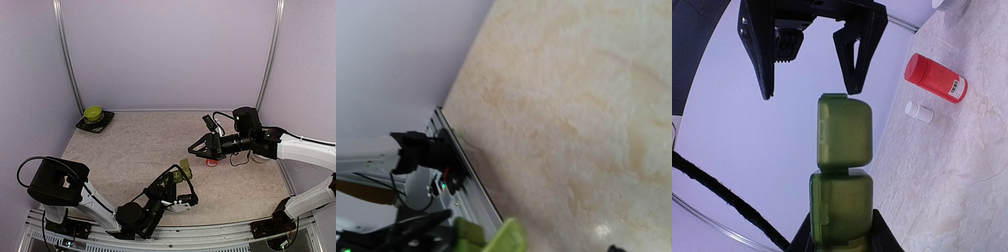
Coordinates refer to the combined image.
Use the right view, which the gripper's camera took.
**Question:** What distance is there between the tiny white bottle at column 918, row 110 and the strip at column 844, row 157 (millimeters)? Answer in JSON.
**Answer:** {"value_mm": 334}

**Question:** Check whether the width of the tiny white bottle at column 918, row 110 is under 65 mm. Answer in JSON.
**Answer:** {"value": true}

